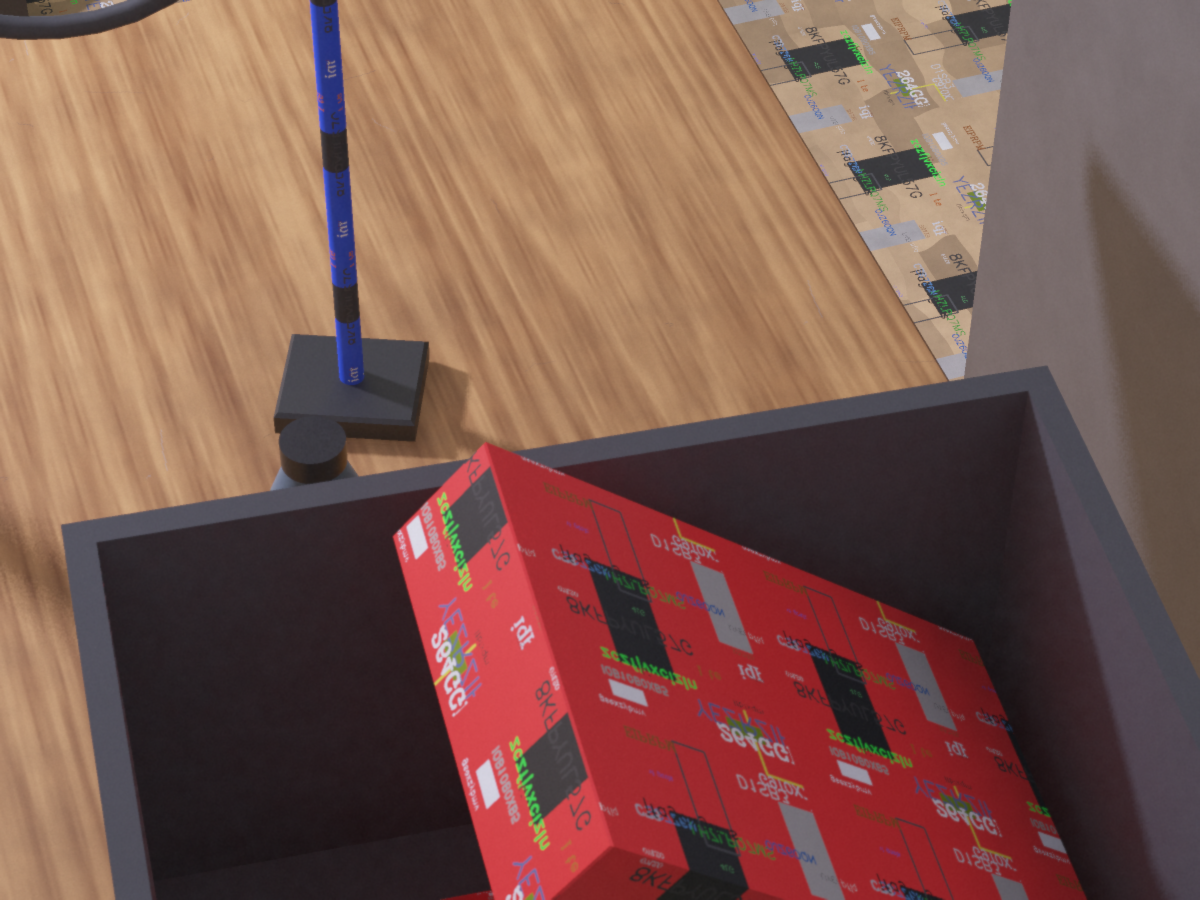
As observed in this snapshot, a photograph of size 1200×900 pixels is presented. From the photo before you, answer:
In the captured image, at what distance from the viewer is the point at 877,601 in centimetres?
123.5

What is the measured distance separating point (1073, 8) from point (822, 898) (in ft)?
3.198

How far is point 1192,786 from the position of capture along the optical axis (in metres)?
1.094

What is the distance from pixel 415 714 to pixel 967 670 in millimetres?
232

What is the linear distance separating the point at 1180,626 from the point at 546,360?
23.69 inches

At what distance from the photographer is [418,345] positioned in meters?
1.526

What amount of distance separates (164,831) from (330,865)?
76mm

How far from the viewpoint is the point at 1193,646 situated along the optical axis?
1.943m

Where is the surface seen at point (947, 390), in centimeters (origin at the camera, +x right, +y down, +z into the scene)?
(14.0, -2.4, 121.1)

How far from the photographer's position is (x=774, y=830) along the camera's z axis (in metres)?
1.058

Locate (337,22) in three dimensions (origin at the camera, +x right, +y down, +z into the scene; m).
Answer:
(-0.118, -0.192, 1.349)

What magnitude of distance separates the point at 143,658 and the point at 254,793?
0.105m

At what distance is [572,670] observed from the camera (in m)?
1.038

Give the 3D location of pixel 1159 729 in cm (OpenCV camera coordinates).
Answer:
(20.9, 10.4, 112.0)

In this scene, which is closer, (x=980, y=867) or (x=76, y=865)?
(x=980, y=867)

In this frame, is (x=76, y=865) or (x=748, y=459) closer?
(x=748, y=459)

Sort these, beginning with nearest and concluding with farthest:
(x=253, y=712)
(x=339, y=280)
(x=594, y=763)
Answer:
(x=594, y=763) < (x=253, y=712) < (x=339, y=280)

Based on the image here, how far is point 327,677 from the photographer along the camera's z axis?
123.7cm

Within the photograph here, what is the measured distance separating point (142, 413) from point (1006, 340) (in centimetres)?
81.1

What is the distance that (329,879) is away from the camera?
1.307 m

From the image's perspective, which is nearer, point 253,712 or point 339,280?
point 253,712

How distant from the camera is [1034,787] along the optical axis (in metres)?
1.217

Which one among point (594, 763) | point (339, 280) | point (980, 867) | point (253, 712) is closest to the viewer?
point (594, 763)
